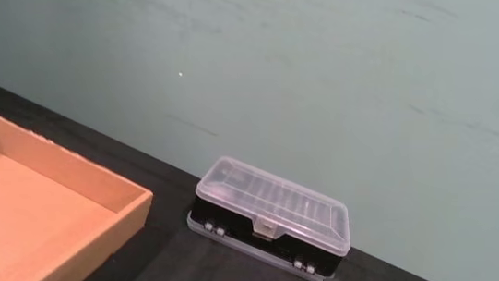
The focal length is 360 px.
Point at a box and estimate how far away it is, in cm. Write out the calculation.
Location: (266, 216)
Endpoints: (196, 188), (348, 251)
Size in the image = √((348 - 196)² + (251 - 188)²) = 165 px
Actual size ≈ 15.2 cm
Depth = focal length · actual size / size in the image = 360 · 15.2 / 165 = 33.2 cm
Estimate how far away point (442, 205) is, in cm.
63.2
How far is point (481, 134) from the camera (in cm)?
57.3
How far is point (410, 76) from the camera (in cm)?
58.0
